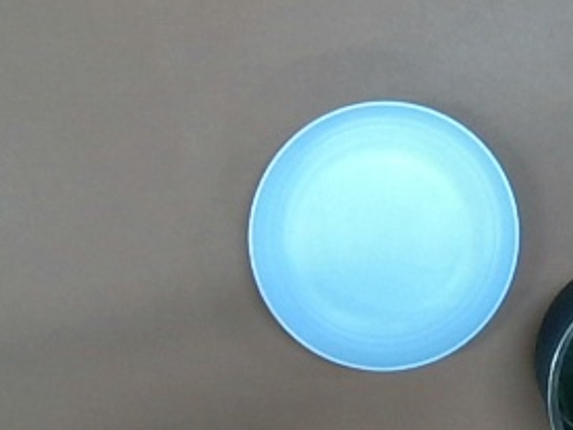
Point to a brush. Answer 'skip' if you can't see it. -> skip
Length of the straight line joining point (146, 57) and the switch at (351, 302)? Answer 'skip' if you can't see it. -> skip
Report the depth value at point (231, 181). -> 628mm.
